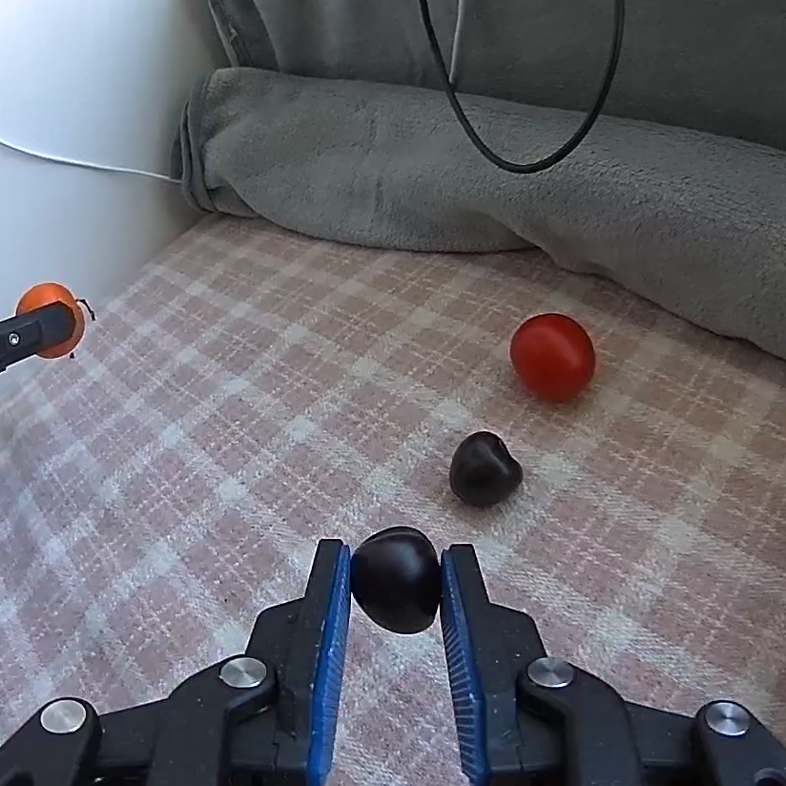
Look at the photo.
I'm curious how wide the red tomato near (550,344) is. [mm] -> ~33 millimetres.
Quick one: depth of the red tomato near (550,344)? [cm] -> ~20.6 centimetres.
